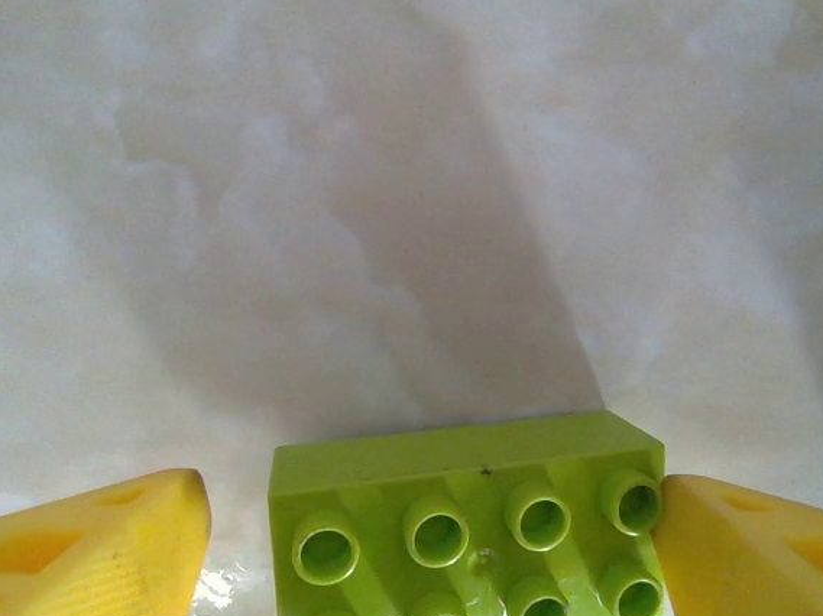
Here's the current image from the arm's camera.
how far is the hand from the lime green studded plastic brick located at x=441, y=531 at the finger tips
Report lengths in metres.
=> I'd put it at 0.008 metres.
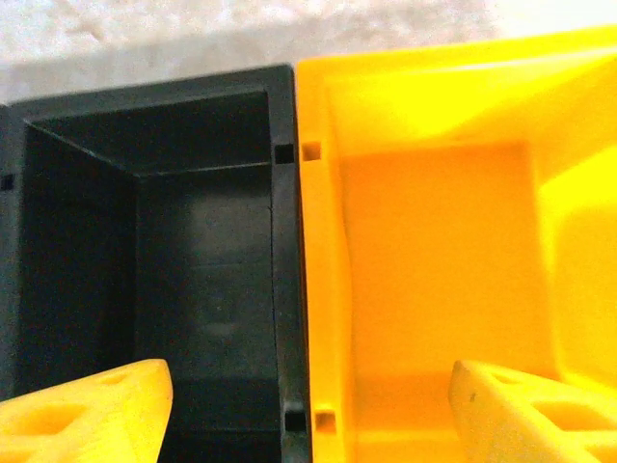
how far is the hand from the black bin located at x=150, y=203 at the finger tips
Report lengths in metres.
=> I'd put it at 0.164 metres.
